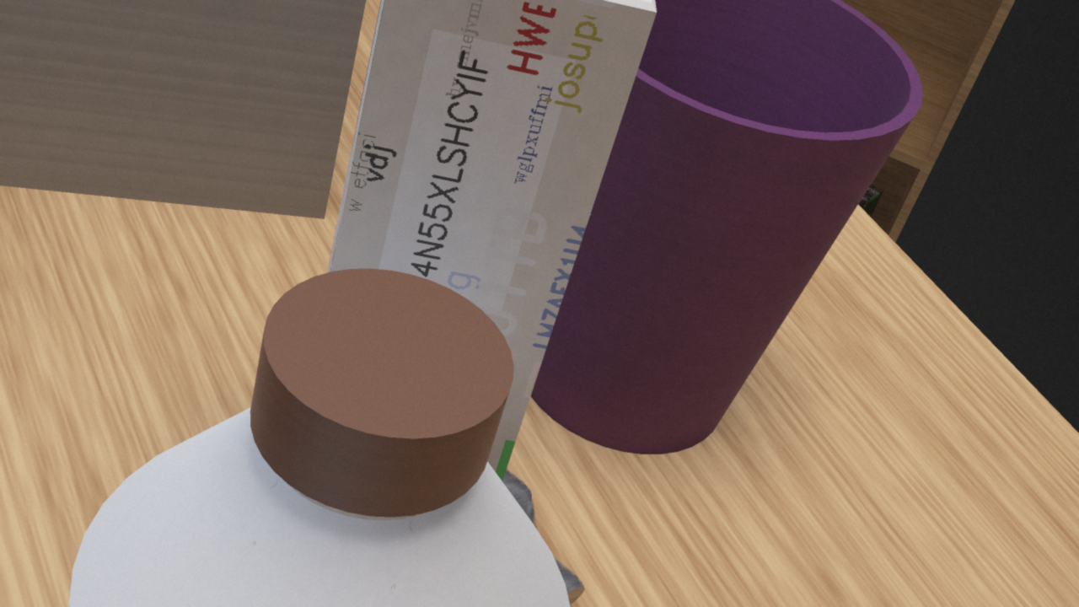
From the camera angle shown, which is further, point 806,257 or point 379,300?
point 806,257

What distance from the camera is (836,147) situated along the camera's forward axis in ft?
1.053

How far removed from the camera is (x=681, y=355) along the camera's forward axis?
14.37 inches

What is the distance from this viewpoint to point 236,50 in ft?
1.307

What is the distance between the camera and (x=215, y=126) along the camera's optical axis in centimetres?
41.3

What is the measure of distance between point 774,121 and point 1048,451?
5.38 inches

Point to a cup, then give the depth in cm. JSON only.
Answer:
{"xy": [717, 210], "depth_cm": 33.1}

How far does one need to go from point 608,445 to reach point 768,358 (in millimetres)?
74

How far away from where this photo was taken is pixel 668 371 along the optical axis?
36.9 cm

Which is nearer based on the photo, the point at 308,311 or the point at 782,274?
the point at 308,311

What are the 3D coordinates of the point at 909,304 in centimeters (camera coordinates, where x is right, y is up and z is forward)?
(12.3, 0.0, 48.2)

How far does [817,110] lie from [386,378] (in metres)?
0.243

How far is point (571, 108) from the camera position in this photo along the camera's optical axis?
0.203 m

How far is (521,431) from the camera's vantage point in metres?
0.389

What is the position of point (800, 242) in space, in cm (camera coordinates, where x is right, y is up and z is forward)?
(6.2, 1.4, 34.4)

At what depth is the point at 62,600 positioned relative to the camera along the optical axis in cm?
31.2

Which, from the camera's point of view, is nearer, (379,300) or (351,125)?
(379,300)
